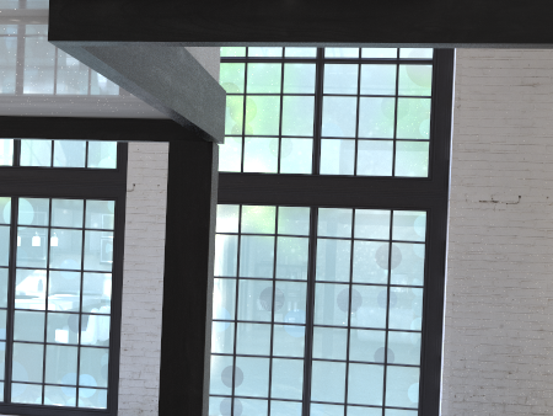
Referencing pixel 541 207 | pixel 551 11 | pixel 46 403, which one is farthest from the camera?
pixel 46 403

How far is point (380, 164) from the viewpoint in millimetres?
10549

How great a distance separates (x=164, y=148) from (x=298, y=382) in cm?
259

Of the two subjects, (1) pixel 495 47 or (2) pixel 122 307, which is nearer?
(1) pixel 495 47

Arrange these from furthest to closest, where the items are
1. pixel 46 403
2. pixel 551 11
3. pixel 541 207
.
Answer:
1. pixel 46 403
2. pixel 541 207
3. pixel 551 11

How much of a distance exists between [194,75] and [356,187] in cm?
728

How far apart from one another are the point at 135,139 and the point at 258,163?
21.9 ft

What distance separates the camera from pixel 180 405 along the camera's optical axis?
3803 millimetres

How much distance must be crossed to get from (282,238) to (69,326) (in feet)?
7.57

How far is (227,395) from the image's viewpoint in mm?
10591

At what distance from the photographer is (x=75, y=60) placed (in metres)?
2.70

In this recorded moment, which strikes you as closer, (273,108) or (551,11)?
(551,11)

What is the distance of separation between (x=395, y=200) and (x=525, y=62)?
1.69m

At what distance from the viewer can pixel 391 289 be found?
10.5 metres

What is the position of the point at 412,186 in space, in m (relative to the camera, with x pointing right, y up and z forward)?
(1.27, 0.20, 10.46)

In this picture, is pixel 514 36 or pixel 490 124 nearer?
pixel 514 36

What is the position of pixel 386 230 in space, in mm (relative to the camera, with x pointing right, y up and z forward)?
(1036, -220, 10525)

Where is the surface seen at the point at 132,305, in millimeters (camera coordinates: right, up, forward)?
(-1388, -940, 10389)

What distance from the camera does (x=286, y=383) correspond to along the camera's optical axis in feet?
34.6

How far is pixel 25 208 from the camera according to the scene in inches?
427

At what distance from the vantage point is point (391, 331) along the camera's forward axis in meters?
10.5

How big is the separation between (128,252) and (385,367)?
2.68 metres

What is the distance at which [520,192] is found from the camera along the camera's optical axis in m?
10.1
